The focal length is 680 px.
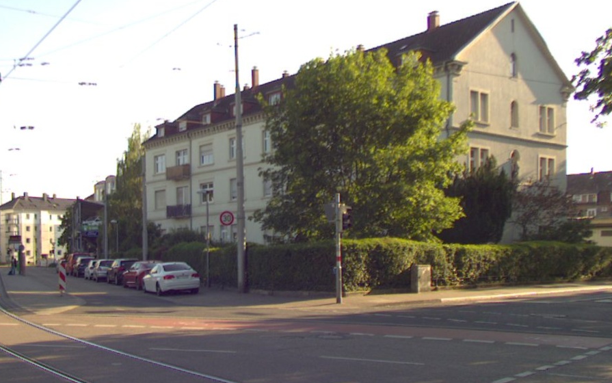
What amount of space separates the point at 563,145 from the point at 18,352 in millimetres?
50584

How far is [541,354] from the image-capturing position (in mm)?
11023

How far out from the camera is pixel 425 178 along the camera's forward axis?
30141 millimetres

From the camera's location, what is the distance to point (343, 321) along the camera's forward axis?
648 inches

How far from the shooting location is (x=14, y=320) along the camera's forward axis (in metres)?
16.1

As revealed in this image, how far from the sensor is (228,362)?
9.54 meters

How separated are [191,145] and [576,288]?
130 feet

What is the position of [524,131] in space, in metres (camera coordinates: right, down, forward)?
(14.59, -3.83, 51.15)

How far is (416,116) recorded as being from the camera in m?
30.4

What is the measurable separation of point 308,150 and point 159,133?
42.2 meters

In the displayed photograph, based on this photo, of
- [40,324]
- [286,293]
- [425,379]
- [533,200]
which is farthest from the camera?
[533,200]

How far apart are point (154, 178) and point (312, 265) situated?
46.5 meters

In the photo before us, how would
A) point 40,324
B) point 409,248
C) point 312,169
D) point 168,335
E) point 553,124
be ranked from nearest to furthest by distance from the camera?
point 168,335 → point 40,324 → point 409,248 → point 312,169 → point 553,124

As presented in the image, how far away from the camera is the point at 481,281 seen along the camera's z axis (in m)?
30.9

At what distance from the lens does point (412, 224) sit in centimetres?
3074

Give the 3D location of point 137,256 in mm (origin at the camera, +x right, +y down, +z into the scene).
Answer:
(-11670, 4307, 46388)

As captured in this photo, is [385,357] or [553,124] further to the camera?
[553,124]

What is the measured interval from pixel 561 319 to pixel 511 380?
10.1m

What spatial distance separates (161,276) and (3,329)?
1440cm

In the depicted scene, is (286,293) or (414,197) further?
(414,197)

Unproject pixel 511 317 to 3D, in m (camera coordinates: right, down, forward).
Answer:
(5.04, 3.11, 18.11)

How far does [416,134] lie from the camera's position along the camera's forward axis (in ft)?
100
